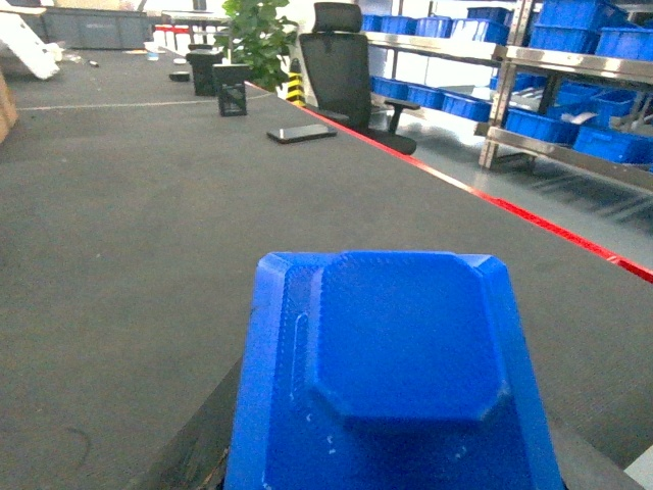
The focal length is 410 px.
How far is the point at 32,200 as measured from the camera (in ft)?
2.129

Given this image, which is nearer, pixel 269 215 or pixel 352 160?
pixel 269 215

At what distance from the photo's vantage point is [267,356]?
0.064 metres

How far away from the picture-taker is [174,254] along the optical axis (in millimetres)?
531

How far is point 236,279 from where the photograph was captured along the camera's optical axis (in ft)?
1.611

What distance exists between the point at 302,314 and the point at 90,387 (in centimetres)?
35.7

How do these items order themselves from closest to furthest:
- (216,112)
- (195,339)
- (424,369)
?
(424,369) < (195,339) < (216,112)

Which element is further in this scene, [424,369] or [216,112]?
[216,112]

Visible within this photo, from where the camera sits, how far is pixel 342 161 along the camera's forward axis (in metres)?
0.889

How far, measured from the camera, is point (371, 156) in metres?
0.927

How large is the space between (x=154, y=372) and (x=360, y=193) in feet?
1.587

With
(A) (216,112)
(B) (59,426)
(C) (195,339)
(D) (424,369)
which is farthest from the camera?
(A) (216,112)

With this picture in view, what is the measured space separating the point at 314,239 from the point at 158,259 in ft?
0.677

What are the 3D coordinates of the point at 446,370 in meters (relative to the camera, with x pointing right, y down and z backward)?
(0.016, 0.017, -0.061)

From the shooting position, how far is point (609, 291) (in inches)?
20.19

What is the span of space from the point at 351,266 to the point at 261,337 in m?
0.019

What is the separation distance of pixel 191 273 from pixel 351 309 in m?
0.468

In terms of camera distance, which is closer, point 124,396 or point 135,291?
point 124,396

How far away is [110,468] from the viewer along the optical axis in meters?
0.286

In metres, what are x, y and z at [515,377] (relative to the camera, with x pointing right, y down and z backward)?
(0.028, 0.019, -0.065)

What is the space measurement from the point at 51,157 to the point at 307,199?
1.778 feet

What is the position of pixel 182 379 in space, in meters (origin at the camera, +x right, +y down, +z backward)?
(-0.134, 0.107, -0.356)

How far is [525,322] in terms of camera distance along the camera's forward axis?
0.448m
